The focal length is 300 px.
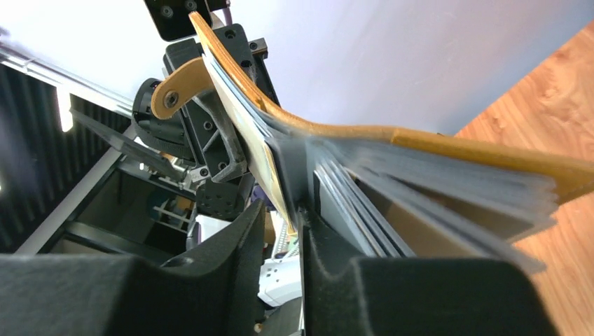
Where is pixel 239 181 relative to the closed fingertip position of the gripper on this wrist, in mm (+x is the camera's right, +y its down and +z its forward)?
(-53, -3, 177)

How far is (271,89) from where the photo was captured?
8.67 inches

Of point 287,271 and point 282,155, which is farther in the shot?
point 287,271

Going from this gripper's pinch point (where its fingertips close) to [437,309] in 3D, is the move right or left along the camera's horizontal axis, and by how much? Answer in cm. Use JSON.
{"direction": "right", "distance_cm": 2.1}

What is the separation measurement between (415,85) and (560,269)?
364 millimetres

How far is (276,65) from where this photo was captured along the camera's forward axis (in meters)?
0.58

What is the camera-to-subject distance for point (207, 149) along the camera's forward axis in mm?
199

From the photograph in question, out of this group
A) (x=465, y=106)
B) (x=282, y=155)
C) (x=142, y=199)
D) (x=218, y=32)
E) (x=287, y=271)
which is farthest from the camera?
(x=142, y=199)

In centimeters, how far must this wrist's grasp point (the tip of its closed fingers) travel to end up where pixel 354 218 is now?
4.7

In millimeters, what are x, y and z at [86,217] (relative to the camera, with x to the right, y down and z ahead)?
(-2698, 665, 3878)

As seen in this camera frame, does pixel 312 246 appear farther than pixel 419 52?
No

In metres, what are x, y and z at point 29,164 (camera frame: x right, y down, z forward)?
(-2.571, -0.019, 2.892)

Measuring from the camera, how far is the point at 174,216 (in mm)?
4359

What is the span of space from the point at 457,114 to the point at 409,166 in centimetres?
56.6

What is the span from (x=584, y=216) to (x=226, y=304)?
0.42m

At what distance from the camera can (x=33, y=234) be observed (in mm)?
3339

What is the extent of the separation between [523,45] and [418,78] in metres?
0.16

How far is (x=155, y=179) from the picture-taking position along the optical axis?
419.2 cm

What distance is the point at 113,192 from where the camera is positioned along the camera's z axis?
4.11 meters

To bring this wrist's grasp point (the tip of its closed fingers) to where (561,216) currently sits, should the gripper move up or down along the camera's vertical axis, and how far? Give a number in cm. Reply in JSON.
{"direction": "down", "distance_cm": 3.9}

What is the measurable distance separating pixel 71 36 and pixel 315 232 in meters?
0.74

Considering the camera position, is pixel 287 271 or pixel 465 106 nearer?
pixel 287 271

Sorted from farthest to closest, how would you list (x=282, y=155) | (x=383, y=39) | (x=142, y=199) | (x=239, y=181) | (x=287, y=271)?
(x=142, y=199) > (x=383, y=39) > (x=287, y=271) > (x=239, y=181) > (x=282, y=155)

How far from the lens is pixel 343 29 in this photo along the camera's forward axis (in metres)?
0.52

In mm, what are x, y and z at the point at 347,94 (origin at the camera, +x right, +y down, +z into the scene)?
(107, -144, 604)

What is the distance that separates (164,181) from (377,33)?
167.02 inches

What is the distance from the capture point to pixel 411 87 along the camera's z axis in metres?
0.57
